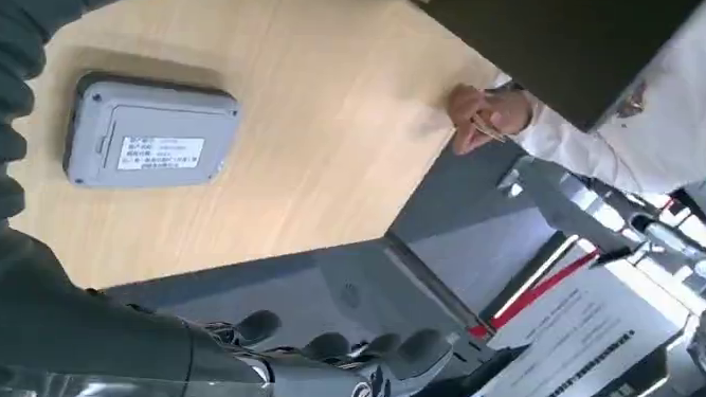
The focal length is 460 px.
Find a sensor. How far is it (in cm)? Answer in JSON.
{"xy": [150, 129], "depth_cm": 33.4}
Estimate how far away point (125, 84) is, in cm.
30.6
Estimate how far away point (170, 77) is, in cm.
34.4
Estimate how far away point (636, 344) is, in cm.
647.2
